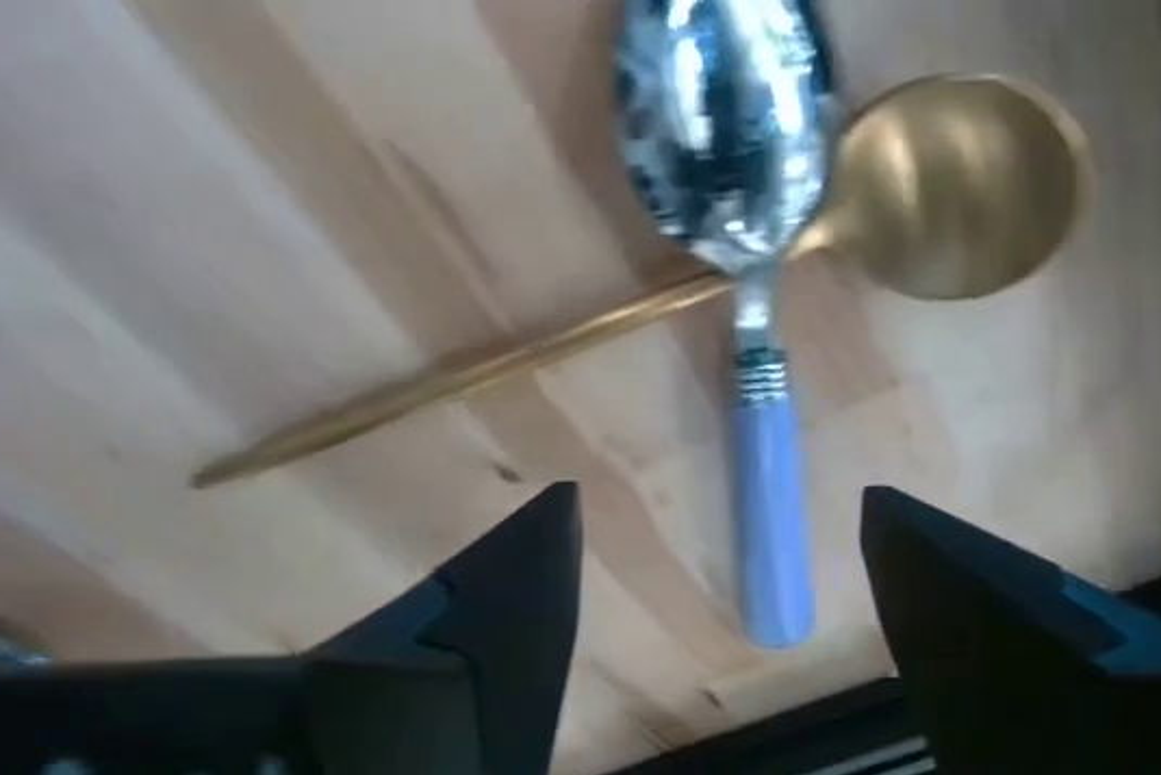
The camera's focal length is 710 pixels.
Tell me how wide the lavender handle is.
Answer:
0.6in
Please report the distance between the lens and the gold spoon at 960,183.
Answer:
4.8in
